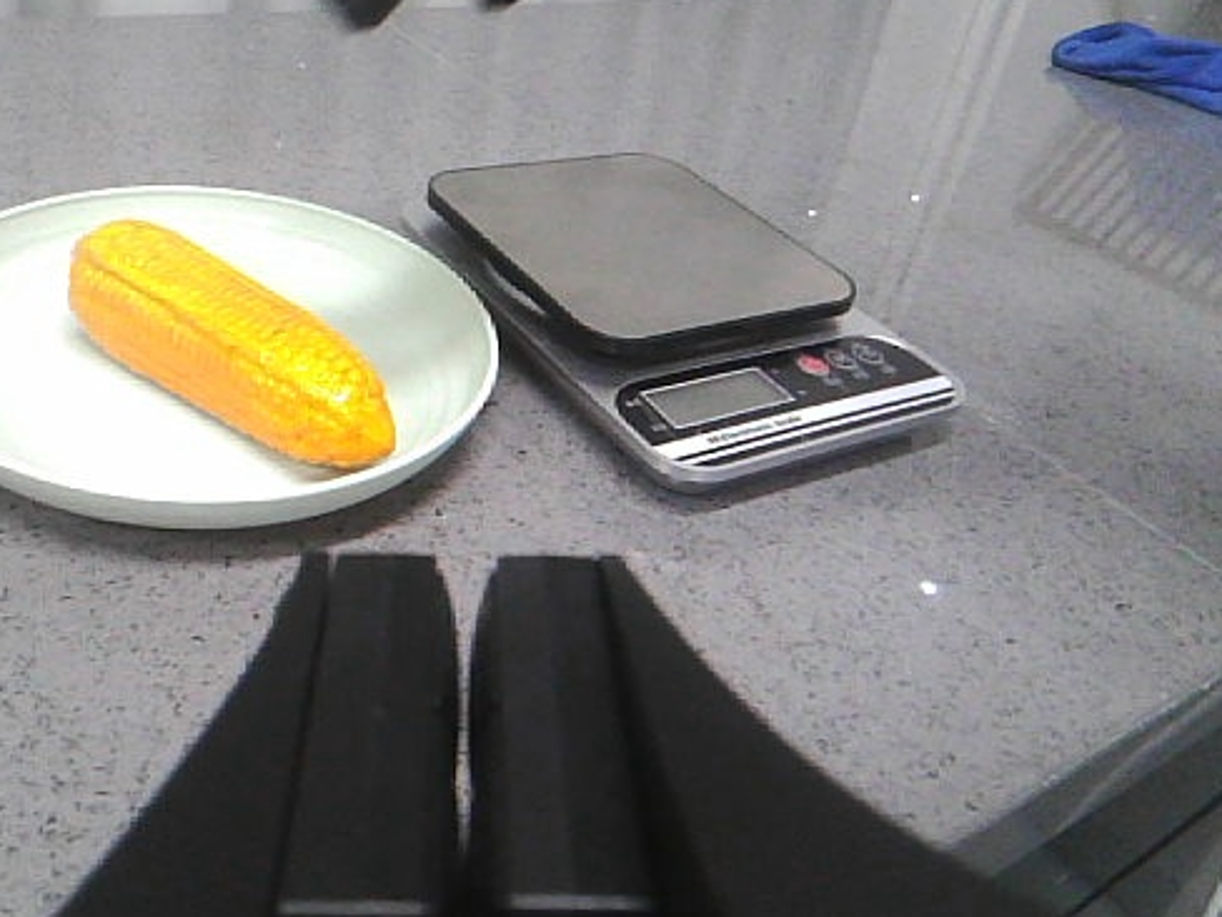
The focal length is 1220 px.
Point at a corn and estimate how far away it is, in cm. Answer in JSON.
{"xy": [156, 299], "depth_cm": 38.9}
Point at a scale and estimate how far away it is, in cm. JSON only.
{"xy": [712, 347], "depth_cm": 44.7}
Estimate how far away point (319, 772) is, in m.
0.083
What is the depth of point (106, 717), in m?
0.297
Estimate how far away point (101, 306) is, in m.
0.397
